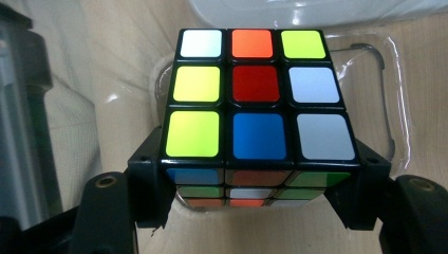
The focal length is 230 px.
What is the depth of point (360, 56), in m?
0.185
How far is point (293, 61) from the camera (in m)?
0.084
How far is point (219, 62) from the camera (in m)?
0.085
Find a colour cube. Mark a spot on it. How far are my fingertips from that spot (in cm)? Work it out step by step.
Where the fingertips would meet: at (241, 140), depth ≈ 11.2 cm
Colour cube: at (259, 149), depth ≈ 6.9 cm
Forward = object depth - fingertip depth = 6.9 - 11.2 = -4.3 cm
Right of the fingertips ≈ 0.2 cm
Down from the fingertips ≈ 0.0 cm
Distance = sqrt(forward^2 + right^2 + down^2) = sqrt((-4.3)^2 + 0.2^2 + 0.0^2) = 4.3 cm
